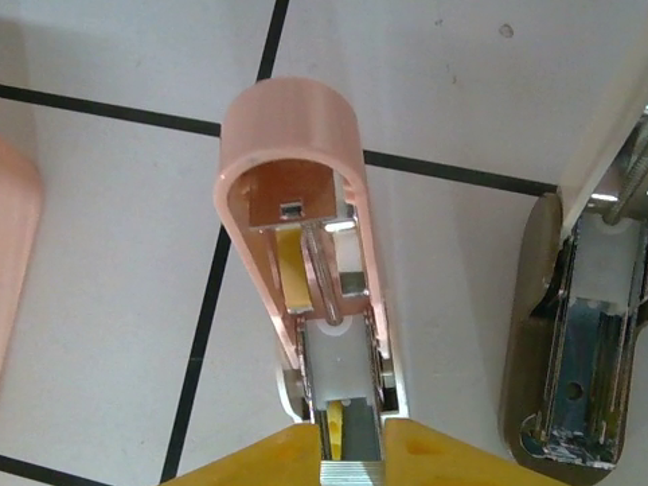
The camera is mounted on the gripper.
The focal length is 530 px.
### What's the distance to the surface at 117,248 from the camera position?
Approximately 5.8 in

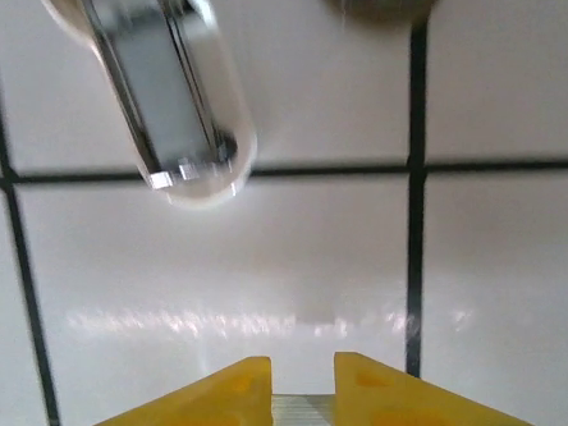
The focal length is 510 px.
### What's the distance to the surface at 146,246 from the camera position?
Approximately 5.0 in

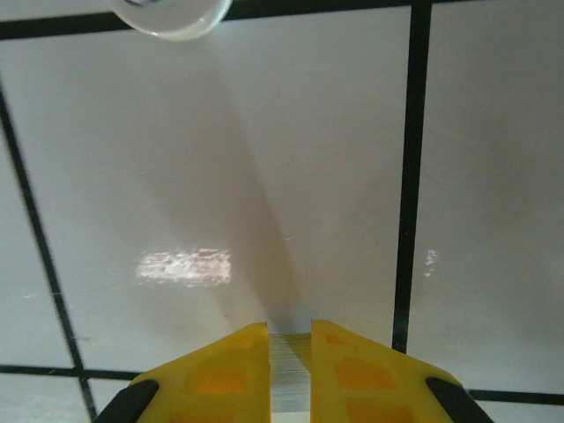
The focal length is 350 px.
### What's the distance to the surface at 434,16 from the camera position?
Approximately 2.7 in

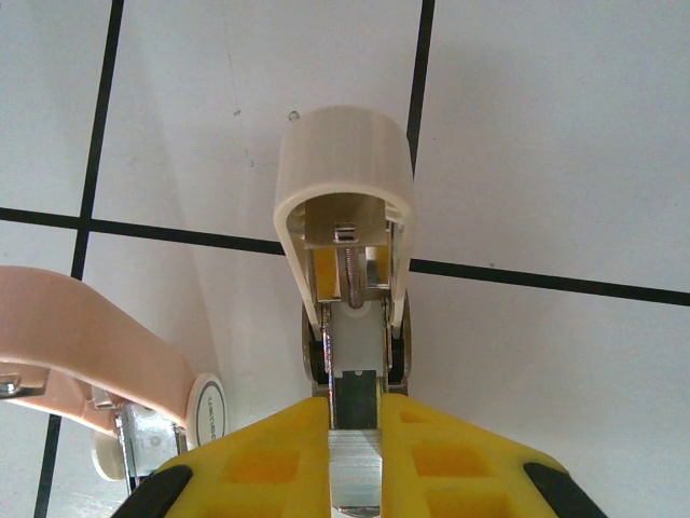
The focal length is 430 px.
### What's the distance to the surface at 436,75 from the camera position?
Approximately 5.2 in

